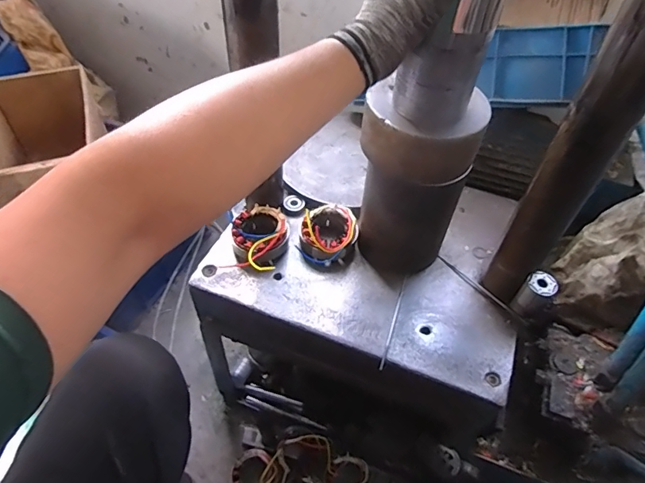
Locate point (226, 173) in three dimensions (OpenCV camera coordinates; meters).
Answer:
(-0.070, -0.049, 0.332)

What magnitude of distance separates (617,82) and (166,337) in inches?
39.35

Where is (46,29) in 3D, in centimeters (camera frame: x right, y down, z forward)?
(-71.5, -55.0, 118.1)

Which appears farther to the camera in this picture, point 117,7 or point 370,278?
point 117,7

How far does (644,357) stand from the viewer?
568 mm

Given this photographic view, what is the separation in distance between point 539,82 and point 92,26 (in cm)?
124.4

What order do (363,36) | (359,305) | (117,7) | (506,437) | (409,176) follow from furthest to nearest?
(117,7), (506,437), (359,305), (409,176), (363,36)

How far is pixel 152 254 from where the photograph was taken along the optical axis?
325mm

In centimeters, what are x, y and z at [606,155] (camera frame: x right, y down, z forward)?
(29.7, -9.0, 47.5)

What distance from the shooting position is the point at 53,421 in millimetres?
533

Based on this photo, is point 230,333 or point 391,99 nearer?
point 391,99

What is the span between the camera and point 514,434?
734 mm

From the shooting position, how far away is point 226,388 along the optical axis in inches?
35.69

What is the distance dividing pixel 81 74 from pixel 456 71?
2.710 feet

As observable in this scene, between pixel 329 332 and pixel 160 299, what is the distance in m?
0.663

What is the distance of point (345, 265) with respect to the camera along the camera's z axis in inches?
27.42

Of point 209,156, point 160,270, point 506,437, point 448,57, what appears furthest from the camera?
point 160,270

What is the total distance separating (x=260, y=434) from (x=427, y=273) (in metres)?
0.501

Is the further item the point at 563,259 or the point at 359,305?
the point at 563,259

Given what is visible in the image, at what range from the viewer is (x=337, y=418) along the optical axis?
0.896 m

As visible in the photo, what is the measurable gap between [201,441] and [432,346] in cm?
56.6

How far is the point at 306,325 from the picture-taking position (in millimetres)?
632

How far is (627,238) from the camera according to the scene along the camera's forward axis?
750 mm
